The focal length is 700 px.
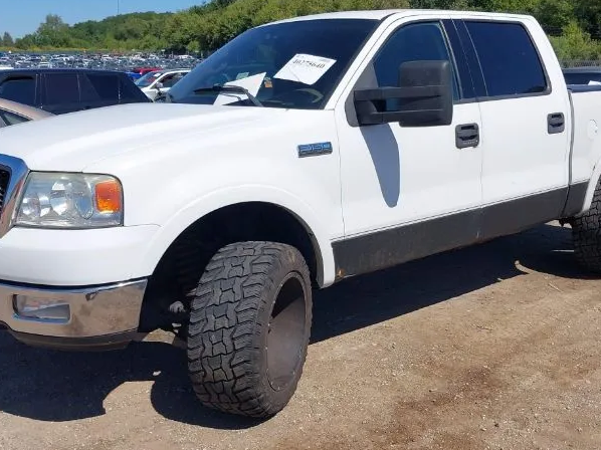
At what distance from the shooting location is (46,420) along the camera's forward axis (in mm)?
3597

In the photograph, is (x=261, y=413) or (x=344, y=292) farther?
(x=344, y=292)

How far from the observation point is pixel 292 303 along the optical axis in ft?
12.1

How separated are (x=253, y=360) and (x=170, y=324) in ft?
1.91

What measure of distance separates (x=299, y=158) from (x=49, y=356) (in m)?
2.10

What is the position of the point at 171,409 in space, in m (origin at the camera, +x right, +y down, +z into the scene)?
(-0.67, 0.96, 3.69)

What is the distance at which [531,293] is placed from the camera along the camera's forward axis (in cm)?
542

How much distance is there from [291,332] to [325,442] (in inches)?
24.5

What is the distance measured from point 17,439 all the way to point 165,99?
7.20 feet

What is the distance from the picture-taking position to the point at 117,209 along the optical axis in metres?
2.97

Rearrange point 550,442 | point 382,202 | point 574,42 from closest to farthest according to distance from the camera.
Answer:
point 550,442, point 382,202, point 574,42

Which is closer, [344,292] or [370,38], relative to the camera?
[370,38]

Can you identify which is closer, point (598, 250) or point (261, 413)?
point (261, 413)

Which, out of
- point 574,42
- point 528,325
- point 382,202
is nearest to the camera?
point 382,202

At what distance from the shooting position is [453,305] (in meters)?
5.17

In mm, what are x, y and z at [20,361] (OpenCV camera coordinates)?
(-1688, 822, 4287)

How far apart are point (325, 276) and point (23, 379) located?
1.85 meters

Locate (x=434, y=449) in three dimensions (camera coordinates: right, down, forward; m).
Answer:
(0.63, 1.05, 3.25)

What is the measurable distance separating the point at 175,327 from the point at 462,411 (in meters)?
1.56

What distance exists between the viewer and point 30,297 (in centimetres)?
301

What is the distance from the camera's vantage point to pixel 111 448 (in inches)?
131

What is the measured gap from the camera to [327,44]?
13.3 feet

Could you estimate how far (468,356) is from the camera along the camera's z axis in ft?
14.0
